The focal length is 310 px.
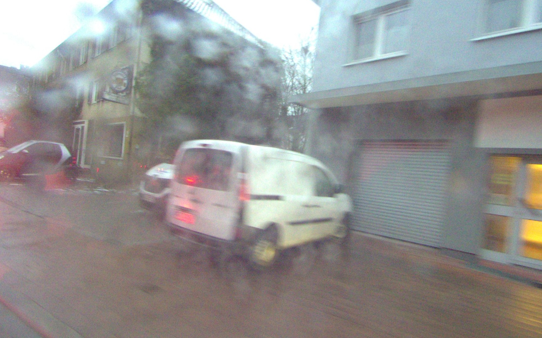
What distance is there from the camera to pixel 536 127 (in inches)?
217

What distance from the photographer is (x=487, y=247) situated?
603 cm

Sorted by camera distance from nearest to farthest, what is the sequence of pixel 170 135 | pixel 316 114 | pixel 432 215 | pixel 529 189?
pixel 529 189, pixel 432 215, pixel 316 114, pixel 170 135

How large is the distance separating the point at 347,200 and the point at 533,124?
348 centimetres

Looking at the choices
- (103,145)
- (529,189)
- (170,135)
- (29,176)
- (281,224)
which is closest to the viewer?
(281,224)

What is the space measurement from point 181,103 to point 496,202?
1227 centimetres

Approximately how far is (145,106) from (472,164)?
1203 cm

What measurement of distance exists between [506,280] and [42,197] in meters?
10.8

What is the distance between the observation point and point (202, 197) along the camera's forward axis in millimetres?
4417

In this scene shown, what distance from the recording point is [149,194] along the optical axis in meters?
6.97

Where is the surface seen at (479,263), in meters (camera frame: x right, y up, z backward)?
(3.99, -1.74, -5.89)

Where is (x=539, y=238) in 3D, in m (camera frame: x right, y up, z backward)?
(4.80, -1.20, -5.50)

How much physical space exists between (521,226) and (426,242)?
175 cm

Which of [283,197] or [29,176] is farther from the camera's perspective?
[29,176]

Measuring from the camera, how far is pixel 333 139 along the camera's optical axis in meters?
8.38

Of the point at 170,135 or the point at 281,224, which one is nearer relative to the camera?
the point at 281,224

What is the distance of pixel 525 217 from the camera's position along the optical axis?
5.68 meters

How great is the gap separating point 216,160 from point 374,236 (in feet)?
16.1

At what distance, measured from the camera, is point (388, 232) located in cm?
753

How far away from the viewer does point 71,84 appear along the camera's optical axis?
17593 millimetres

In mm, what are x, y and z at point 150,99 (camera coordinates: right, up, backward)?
(-5122, 2867, -13482)

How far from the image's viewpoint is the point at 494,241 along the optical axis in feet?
19.6

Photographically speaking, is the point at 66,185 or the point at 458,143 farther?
the point at 66,185
